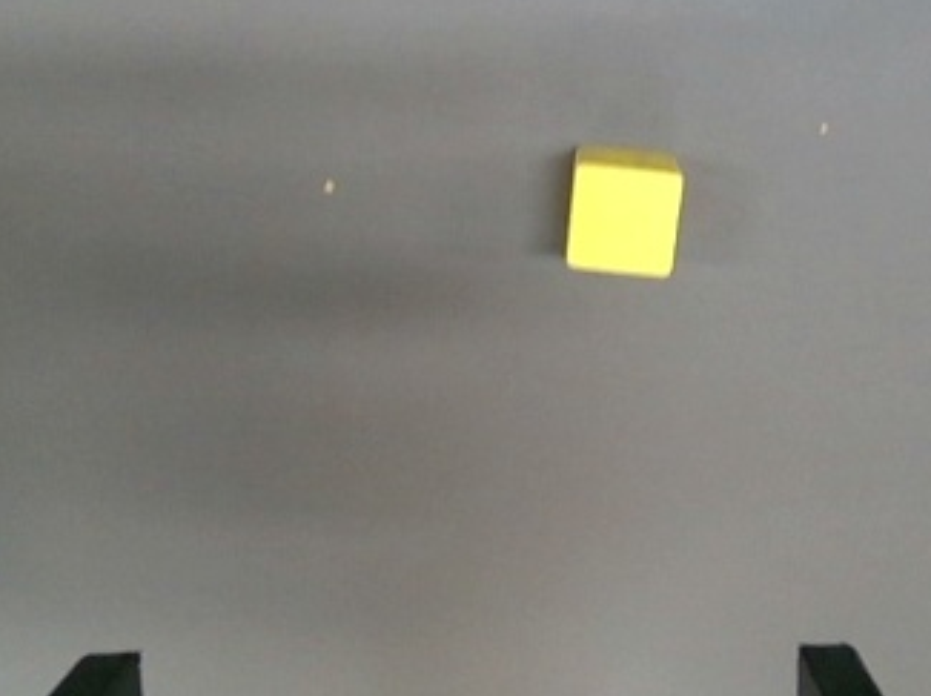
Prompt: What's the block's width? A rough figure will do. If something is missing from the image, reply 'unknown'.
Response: 5 centimetres

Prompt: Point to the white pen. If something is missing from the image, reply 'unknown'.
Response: unknown

